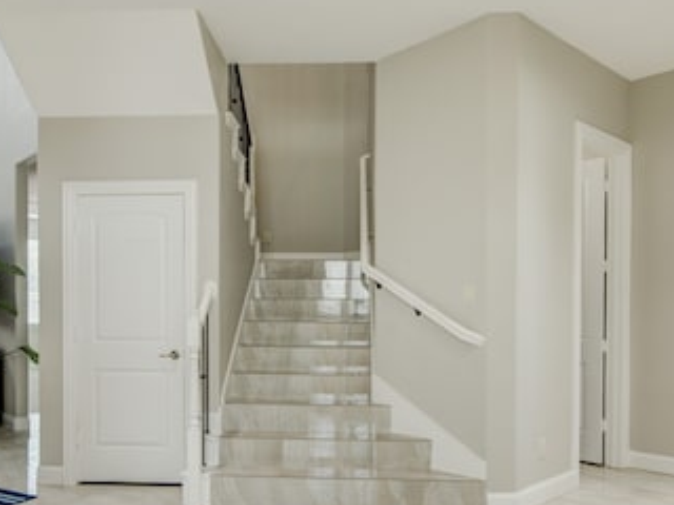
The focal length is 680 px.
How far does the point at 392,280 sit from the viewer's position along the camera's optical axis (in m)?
4.47

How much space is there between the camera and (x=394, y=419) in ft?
14.6

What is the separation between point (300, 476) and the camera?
156 inches

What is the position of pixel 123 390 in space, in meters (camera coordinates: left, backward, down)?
(1.46, -4.53, 0.95)

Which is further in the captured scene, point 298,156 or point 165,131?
point 298,156

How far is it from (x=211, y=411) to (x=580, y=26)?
3.36m

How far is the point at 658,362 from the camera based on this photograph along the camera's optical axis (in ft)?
16.6

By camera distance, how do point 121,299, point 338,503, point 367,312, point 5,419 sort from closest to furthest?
point 338,503 < point 121,299 < point 367,312 < point 5,419

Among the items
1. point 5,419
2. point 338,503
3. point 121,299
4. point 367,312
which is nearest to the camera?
point 338,503

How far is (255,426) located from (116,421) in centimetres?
95

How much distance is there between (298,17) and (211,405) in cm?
250

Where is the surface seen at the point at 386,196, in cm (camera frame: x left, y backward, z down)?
(-32, -464, -36)

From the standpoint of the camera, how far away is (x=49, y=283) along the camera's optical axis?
4612 mm

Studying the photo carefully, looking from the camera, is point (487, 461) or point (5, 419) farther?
point (5, 419)

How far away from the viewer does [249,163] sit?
6.59m

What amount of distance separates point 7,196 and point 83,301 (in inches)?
129

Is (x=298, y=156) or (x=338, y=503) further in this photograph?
(x=298, y=156)

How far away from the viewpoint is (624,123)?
5241mm

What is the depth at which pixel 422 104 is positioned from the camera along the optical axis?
450 centimetres

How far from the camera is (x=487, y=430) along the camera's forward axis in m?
3.98

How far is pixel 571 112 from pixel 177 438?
3392mm

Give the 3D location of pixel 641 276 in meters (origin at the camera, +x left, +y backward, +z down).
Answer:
(-2.26, -5.19, 0.20)

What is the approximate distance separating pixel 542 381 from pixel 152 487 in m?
2.64
